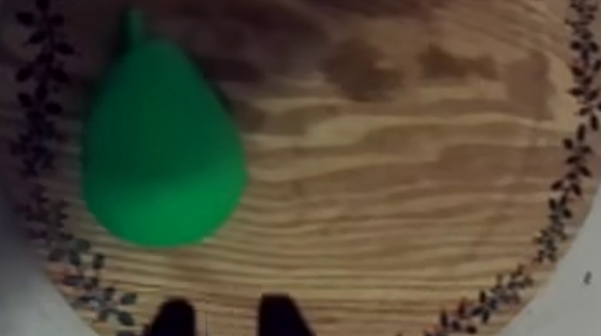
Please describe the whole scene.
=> A green, pear-shaped object with a short stem rests on the left side of a round wooden surface with visible grain. Dark leafy patterns run along the edge of the wood, and a pale surface shows at the corners. Two dark gripper tips poke in at the bottom of the view.
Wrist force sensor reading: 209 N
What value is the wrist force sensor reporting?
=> 209 N
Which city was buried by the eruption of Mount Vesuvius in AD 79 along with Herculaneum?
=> Pompeii
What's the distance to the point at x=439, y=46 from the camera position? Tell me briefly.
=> Looks like 30.6 centimeters.
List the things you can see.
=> Green pear-shaped object, wooden surface, leafy border, gripper tips
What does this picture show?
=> It shows a green pear-shaped object on a wooden surface decorated with a leafy border, with two dark gripper tips at the bottom.
